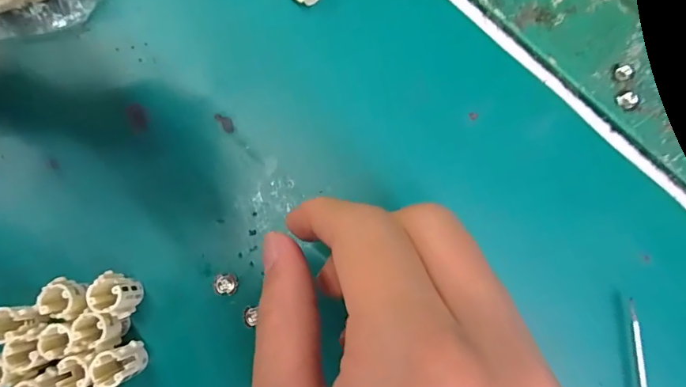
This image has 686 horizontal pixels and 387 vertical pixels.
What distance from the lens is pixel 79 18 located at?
0.225 m

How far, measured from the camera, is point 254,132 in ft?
0.803

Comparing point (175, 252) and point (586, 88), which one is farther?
point (175, 252)

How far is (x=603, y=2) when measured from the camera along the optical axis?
8.46 inches

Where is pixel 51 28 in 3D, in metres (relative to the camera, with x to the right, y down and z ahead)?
(-0.147, -0.083, 0.222)

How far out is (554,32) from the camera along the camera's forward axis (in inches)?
8.40

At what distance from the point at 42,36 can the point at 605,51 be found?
278mm

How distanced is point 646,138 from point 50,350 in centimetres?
27.6

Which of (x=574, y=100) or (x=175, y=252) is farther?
(x=175, y=252)

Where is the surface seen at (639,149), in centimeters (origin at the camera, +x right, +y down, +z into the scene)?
(13.7, -2.0, 20.4)

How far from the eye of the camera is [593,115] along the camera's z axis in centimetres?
20.9

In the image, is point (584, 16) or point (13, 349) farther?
point (584, 16)

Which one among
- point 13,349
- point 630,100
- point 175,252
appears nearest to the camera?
point 13,349

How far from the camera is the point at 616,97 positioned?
20.5 cm

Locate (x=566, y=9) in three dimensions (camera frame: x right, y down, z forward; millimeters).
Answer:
(108, -90, 214)

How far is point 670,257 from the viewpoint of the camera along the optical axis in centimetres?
19.9

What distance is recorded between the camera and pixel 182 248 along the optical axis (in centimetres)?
23.4

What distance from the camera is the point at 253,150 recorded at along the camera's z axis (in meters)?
0.245

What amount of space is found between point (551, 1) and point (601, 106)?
0.186ft

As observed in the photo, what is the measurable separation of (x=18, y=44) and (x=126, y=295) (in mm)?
142

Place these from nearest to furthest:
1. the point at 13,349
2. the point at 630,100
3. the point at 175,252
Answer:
the point at 13,349
the point at 630,100
the point at 175,252

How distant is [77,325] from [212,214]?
0.082m
